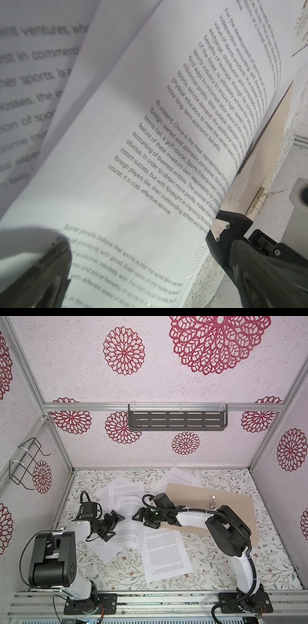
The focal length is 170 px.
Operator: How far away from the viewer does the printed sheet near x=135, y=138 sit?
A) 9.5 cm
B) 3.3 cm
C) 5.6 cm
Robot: A) 9.5 cm
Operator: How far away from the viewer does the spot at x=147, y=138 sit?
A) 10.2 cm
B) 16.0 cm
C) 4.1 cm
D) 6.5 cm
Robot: A) 10.2 cm
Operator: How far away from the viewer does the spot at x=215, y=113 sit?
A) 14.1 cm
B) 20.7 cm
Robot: A) 14.1 cm
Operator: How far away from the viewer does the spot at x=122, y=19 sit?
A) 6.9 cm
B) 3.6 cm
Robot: A) 6.9 cm
